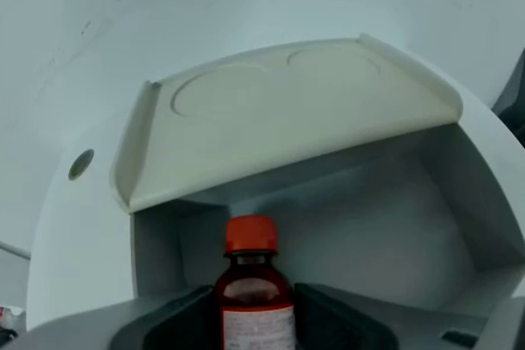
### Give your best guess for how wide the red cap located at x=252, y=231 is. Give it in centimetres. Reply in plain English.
Something like 2 cm.

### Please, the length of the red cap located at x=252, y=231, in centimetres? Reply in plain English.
Approximately 3 cm.

